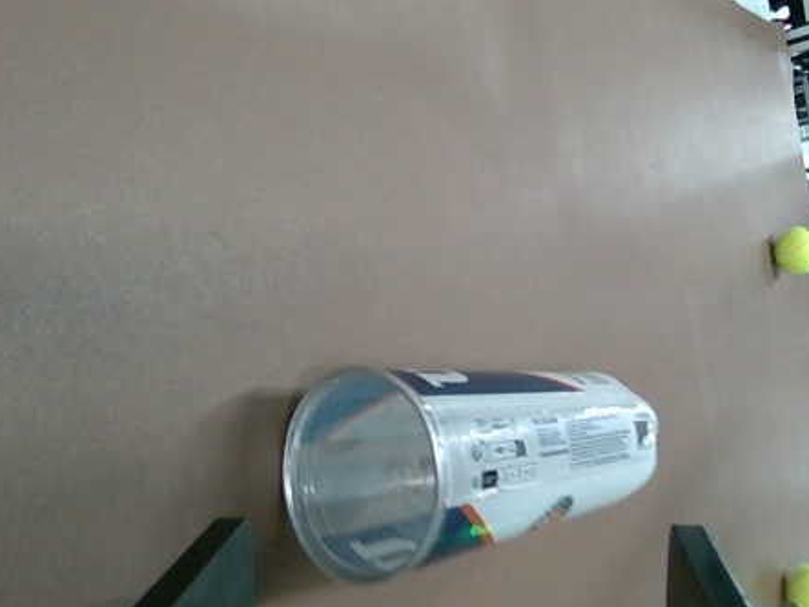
the can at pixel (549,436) lateral side relative to the gripper = right
